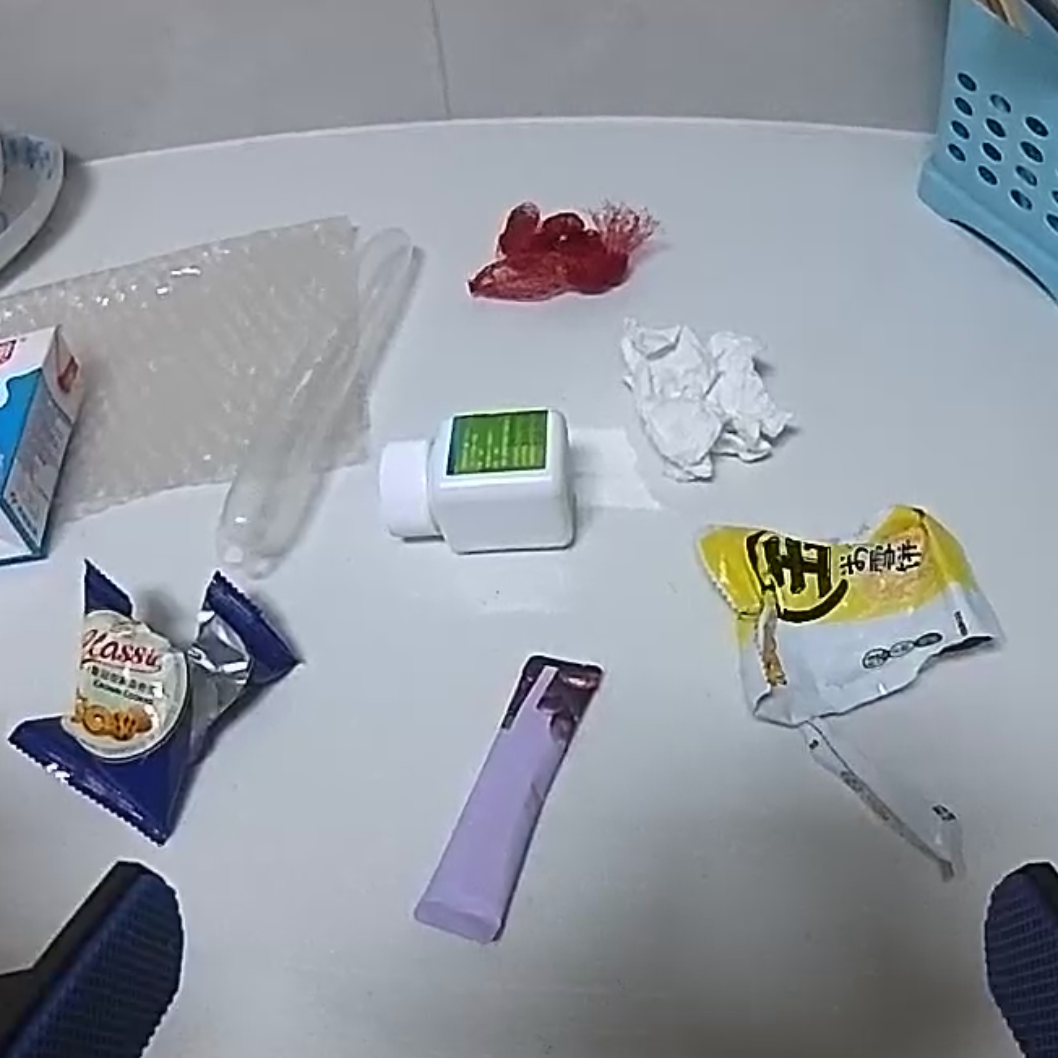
The span of the white bottle from edge to edge is 0.070 m.
Relative to the camera, the white bottle sits at a depth of 0.349 m.
A straight line from the white bottle at pixel 482,485 to the purple snack wrapper at pixel 229,653 would be 0.107 m long.
From the camera's viewpoint, the closer of the purple snack wrapper at pixel 229,653 and the plate at pixel 31,163 is the purple snack wrapper.
